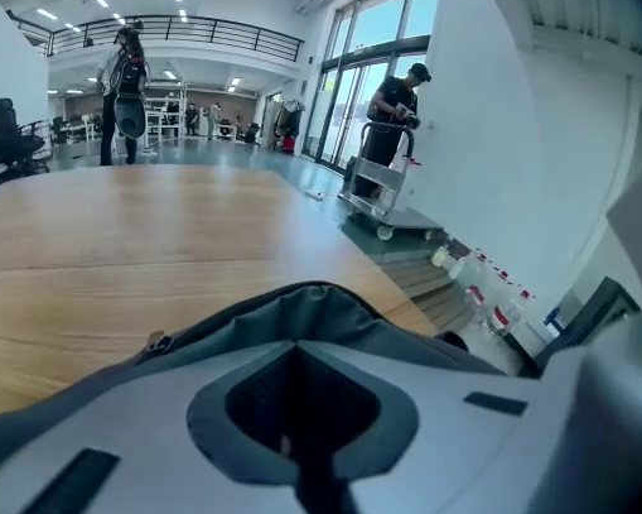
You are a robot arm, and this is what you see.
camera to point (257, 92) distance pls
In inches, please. 155 inches
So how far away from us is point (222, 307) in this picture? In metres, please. 0.14 metres
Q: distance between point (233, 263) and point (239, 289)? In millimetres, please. 39 millimetres
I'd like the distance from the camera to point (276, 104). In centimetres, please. 395 centimetres
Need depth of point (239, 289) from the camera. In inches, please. 6 inches
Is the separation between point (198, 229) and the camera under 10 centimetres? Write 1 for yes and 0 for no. 0
